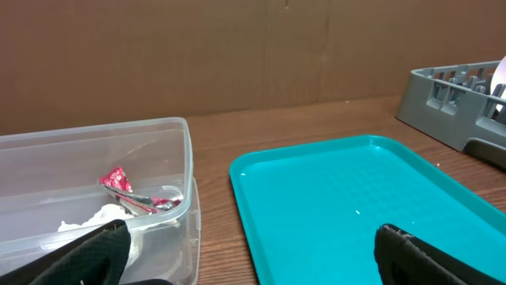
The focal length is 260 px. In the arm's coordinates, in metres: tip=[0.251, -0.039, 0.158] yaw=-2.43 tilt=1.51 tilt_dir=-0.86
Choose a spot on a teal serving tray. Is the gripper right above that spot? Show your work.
Teal serving tray: pixel (322, 190)
Going straight down, the gripper lands: below the image
Gap right in the image ≈ 0.098 m
Gap up in the image ≈ 0.219 m
Image right, in the arm's axes = (cos(yaw), sin(yaw)) = (cos(-2.43), sin(-2.43)) = (-0.757, -0.653)
Image up, in the arm's axes = (-sin(yaw), cos(yaw)) = (0.653, -0.757)
Move = gap right × image right + gap up × image up = 0.098 × (-0.757, -0.653) + 0.219 × (0.653, -0.757) = (0.069, -0.230) m
Goal = tip + move = (0.251, -0.039) + (0.069, -0.230) = (0.320, -0.269) m
Distance to move = √(0.069² + (-0.230)²) = 0.240 m
Lined up (within 0.02 m)? 0.240 ≥ 0.02, so no
